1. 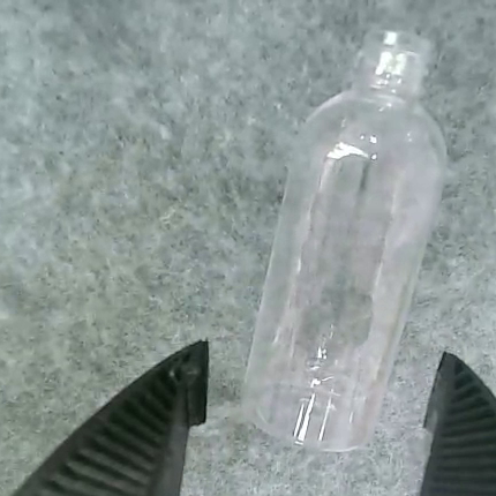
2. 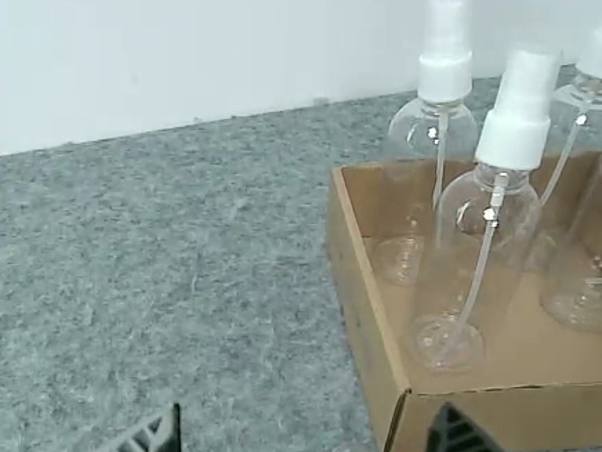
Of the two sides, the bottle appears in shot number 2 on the right.
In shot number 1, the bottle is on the right.
